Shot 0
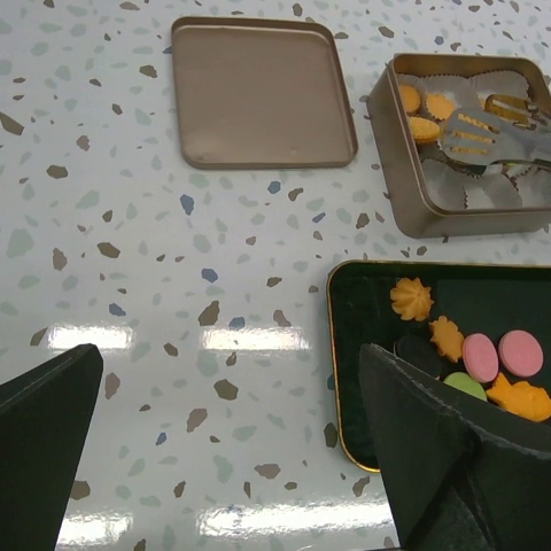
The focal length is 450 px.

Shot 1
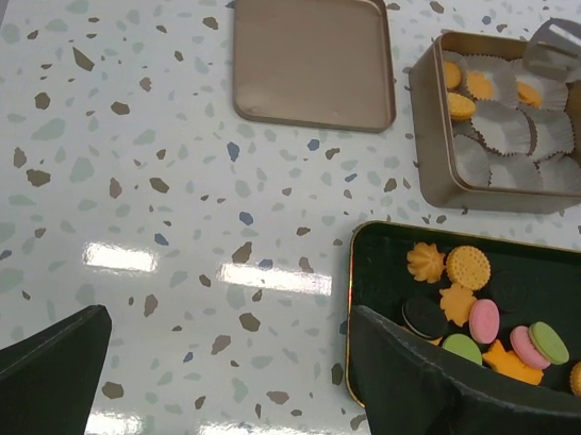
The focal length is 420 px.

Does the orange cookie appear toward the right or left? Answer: right
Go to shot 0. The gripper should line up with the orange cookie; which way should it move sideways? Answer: right
